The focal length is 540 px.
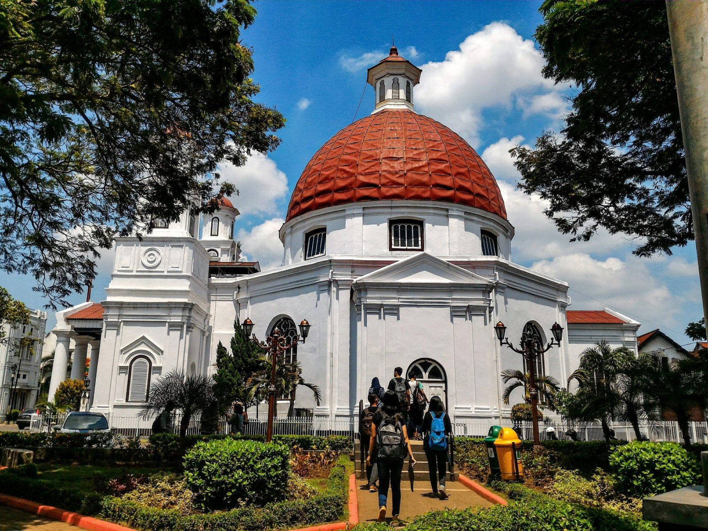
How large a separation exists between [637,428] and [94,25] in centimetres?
1562

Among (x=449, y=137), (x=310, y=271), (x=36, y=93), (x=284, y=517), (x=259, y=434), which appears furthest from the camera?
(x=449, y=137)

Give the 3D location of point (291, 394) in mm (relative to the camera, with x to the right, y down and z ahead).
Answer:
(-2557, 5286, 22219)

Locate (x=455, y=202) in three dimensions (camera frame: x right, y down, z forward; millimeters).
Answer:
(4827, -3010, 25969)

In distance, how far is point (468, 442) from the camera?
15.3m

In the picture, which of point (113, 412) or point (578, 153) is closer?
point (578, 153)

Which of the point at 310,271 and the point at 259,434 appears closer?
the point at 259,434

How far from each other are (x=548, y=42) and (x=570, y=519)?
357 inches

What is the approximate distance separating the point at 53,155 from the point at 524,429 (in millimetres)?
17511

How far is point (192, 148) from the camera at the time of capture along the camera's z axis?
13461 mm

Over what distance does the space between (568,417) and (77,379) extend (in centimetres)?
3063

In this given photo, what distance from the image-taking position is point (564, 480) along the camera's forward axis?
1167 cm

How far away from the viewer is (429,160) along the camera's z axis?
87.6ft

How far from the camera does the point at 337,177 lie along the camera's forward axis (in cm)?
2698

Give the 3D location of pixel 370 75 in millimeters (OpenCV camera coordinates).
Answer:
(1048, -12365, 35312)

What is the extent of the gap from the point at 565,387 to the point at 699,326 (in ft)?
30.6

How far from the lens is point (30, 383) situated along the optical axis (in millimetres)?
61375

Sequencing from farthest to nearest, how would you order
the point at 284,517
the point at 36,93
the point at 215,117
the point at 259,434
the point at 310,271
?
1. the point at 310,271
2. the point at 259,434
3. the point at 215,117
4. the point at 36,93
5. the point at 284,517

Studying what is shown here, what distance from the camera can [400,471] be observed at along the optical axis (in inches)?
316

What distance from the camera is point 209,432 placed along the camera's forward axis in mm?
19109

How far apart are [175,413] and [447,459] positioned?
1081 cm

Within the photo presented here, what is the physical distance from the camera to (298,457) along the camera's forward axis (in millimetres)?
14039

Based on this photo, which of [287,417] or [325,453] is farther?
[287,417]
